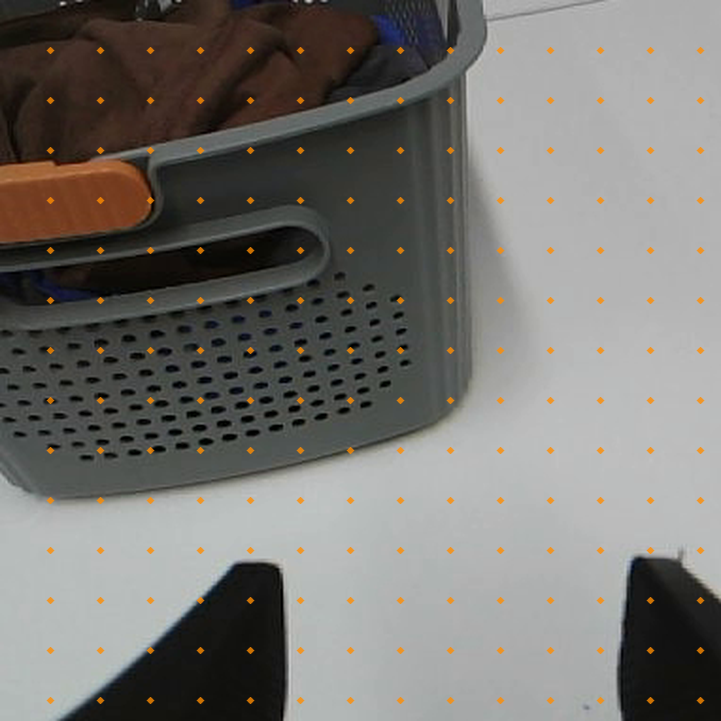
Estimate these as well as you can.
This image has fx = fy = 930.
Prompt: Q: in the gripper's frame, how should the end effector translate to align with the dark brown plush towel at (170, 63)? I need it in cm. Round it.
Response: left by 12 centimeters, up by 6 centimeters

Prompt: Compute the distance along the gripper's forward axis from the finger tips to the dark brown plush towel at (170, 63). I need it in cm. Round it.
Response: 35 centimeters

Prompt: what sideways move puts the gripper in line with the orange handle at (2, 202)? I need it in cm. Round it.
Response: left by 14 centimeters

